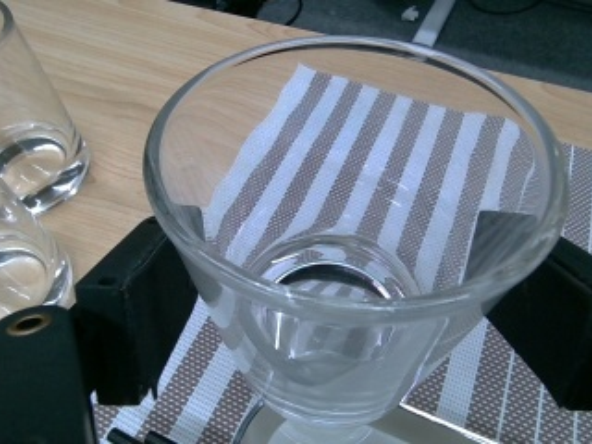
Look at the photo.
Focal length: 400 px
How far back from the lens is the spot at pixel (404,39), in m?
It's 1.349 m away.

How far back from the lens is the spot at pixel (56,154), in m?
It's 0.211 m away.

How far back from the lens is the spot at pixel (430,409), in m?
It's 0.154 m away.

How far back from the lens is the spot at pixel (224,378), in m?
It's 0.165 m away.

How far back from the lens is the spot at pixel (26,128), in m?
It's 0.188 m away.

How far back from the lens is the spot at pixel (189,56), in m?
It's 0.290 m away.

